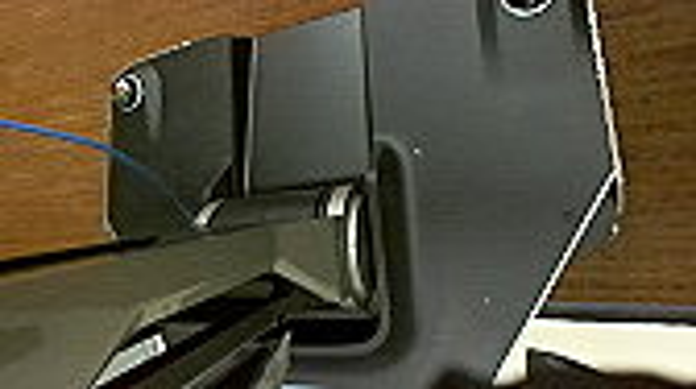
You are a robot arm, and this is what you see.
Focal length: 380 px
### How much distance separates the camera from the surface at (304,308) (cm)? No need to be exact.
31

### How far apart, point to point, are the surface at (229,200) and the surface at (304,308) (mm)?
141

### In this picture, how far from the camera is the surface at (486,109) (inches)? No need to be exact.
15

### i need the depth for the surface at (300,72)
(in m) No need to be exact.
0.51

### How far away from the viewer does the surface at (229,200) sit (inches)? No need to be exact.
15

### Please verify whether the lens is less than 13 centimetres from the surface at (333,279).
No

